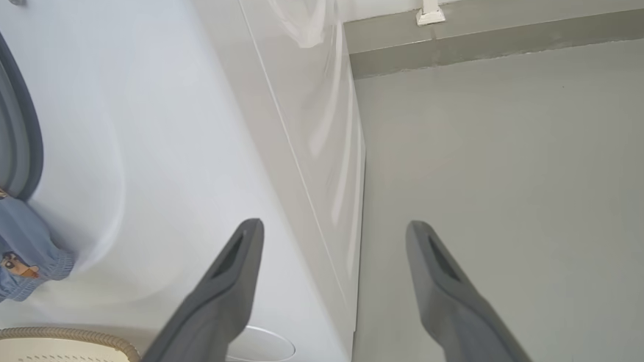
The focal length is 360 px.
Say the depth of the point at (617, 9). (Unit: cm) The point at (617, 9) appears at a camera distance of 73.3 centimetres.
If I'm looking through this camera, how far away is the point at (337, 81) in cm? The point at (337, 81) appears at a camera distance of 42.8 centimetres.
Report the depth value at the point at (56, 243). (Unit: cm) The camera is separated from the point at (56, 243) by 30.4 centimetres.
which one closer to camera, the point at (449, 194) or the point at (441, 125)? Of the two, the point at (449, 194) and the point at (441, 125), the one nearest the camera is the point at (449, 194).
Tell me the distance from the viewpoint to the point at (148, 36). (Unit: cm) Seen from the camera, the point at (148, 36) lies at a depth of 16.2 centimetres.
